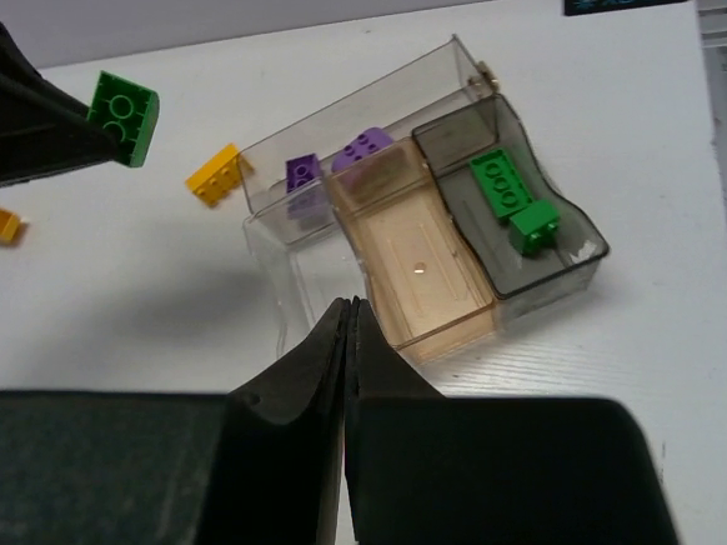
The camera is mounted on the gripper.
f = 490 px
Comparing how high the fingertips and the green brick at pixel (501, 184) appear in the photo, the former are lower.
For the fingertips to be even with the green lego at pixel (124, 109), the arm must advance 17 cm.
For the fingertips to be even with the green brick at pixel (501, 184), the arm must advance 23 cm.
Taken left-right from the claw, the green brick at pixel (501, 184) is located 11 cm right.
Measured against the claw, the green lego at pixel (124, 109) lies left.
